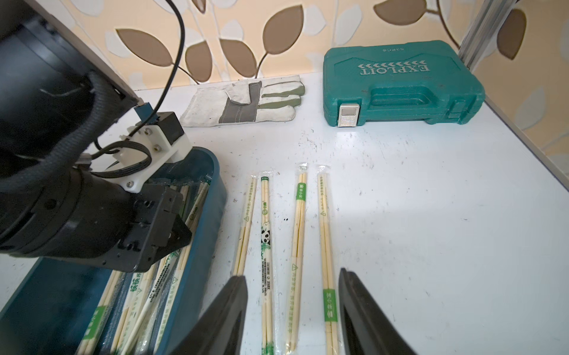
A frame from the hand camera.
Judging from the image, how far is the surface at (357,23) from the surface at (77,239)? [inches] No need to be exact.
21
How far away does the surface at (357,23) sit from the point where this was shot? [inches] No need to be exact.
17
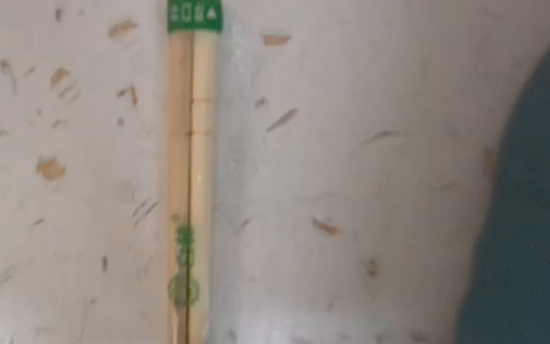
Judging from the image, how far is the surface at (443,211) from the surface at (393,115)? [inches] No need to be exact.
1
How far away does the surface at (443,211) sit from the point where this was shot? [inches] No need to be exact.
5
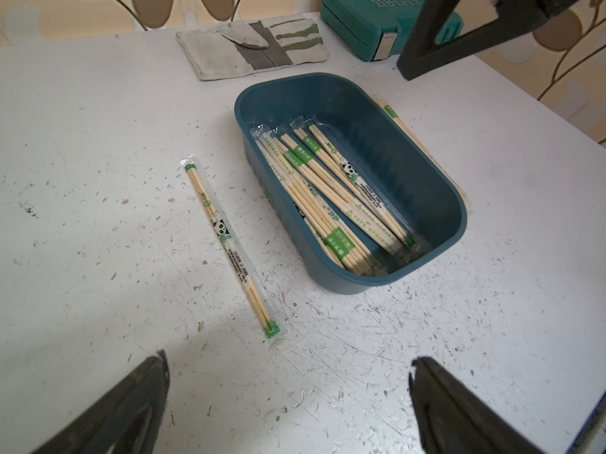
Judging from the image, how far is the surface at (106,62) from the surface at (340,234)? [inches] No need to be exact.
16
How far away does the surface at (106,62) sit from the point where this was shot? [inches] No need to be exact.
14
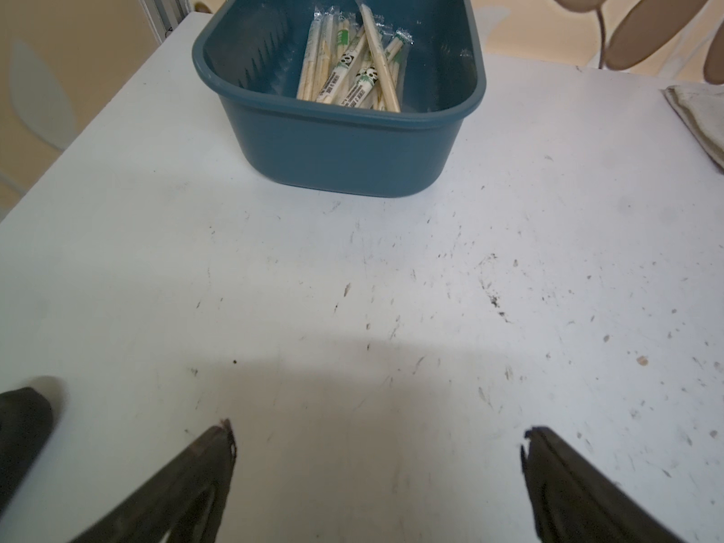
Judging from the image, how far is the surface at (355,457) from the surface at (296,92)? [inches] No need to be exact.
11
How far away does the surface at (296,92) sit from the point where this was shot? [inches] No need to be exact.
11
